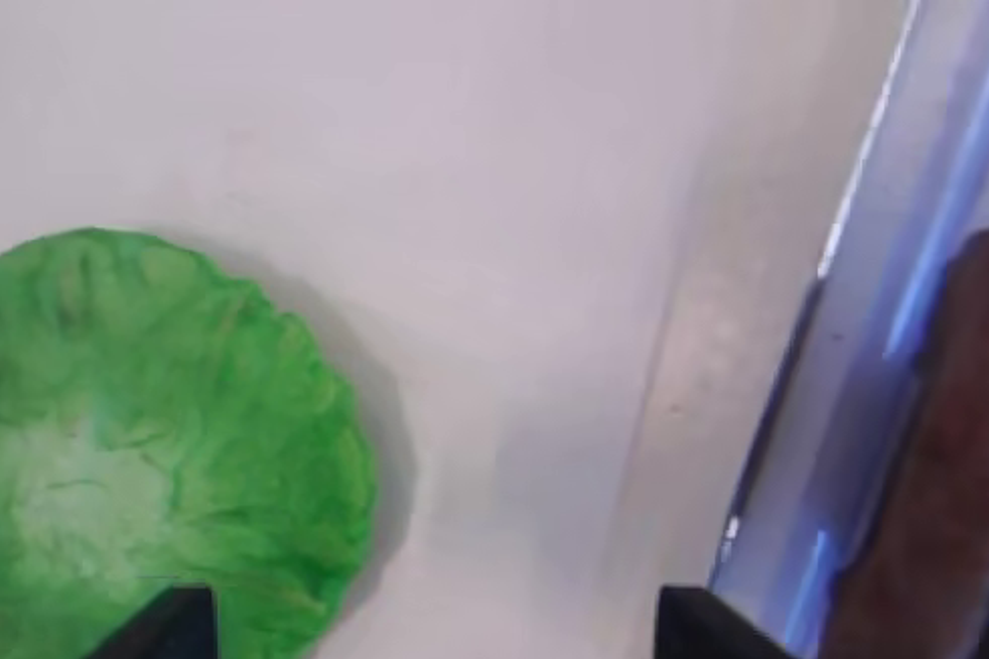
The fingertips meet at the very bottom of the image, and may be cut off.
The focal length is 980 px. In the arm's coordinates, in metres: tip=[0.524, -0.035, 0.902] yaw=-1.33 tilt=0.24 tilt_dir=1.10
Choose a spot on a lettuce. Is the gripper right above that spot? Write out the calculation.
Lettuce: at (119, 462)
Going straight down, the gripper lands at: (520, 451)
Error right in the image: about -0.089 m
Error up in the image: about -0.001 m
Image right, in the arm's axes = (cos(yaw), sin(yaw)) = (cos(-1.33), sin(-1.33)) = (0.238, -0.971)
Image up, in the arm's axes = (-sin(yaw), cos(yaw)) = (0.971, 0.238)
Move = error right * image right + error up * image up = -0.089 * (0.238, -0.971) + (-0.001) * (0.971, 0.238) = (-0.022, 0.086) m
Target = tip + move = (0.524, -0.035) + (-0.022, 0.086) = (0.502, 0.051) m
Length of the move = sqrt((-0.022)^2 + 0.086^2) = 0.089 m
Lined up (within 0.02 m)? 0.089 >= 0.02, so no
